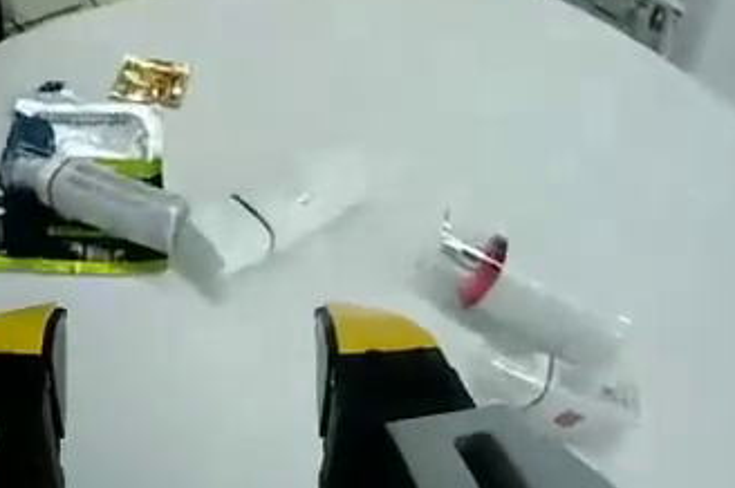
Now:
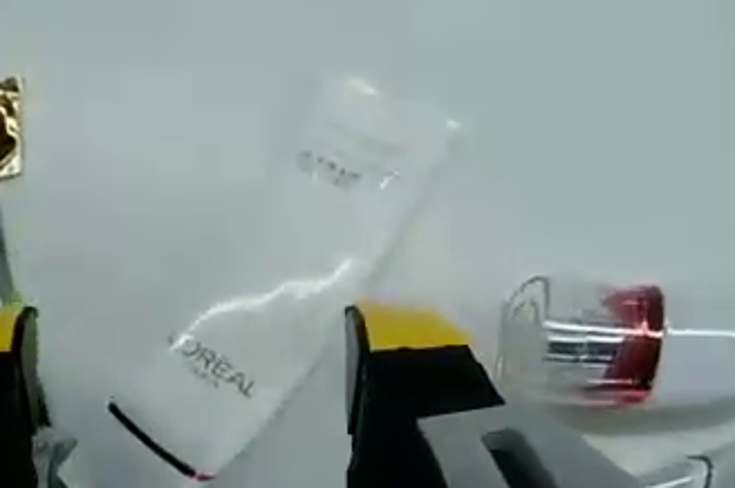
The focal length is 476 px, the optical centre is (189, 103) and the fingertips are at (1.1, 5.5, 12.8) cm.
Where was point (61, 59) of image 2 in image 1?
[218, 71]
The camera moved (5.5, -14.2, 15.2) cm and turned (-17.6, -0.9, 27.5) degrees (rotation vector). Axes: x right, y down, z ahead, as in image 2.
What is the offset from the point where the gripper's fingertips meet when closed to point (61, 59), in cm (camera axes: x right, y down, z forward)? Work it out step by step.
In image 1: (218, 71)
Lens distortion: small
With the camera's turn undone = (218, 71) rotated by (17.6, 0.9, -27.5) degrees = (172, -91)
Shift in y = -91 - 59 = -150 px
Pixels from centre = -91 - 103 = -194 px
Depth = (focal length · move down - pixels from centre · move ahead) / shift = (476 · (-14.2) - (-194) · 15.2) / (-150) = (-6759.2 - (-2948.8)) / (-150) = -3810.4 / (-150) = 25.4 cm
Right of the camera ≈ -7.0 cm
Down from the camera ≈ -2.5 cm
From the fingertips = (right, down, depth) - fingertips = (-7.0, -2.5, 25.4) - (1.1, 5.5, 12.8) = (-8.1, -8.0, 12.6) cm
Would the fingertips close on that exact spot? no
